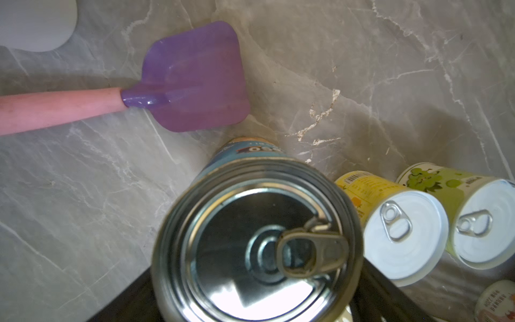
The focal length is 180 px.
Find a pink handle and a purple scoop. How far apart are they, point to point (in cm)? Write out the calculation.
Pink handle: pixel (67, 103), depth ≈ 13.2 cm
Purple scoop: pixel (190, 90), depth ≈ 15.1 cm
Difference in the image plane ≈ 8.6 cm
Depth difference = 15.1 - 13.2 = 1.9 cm
Total distance = √(difference in the image plane² + depth difference²) = √(8.6² + 1.9²) = 8.8 cm
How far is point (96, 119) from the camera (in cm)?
15.7
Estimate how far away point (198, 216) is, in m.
0.07
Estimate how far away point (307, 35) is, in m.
0.17
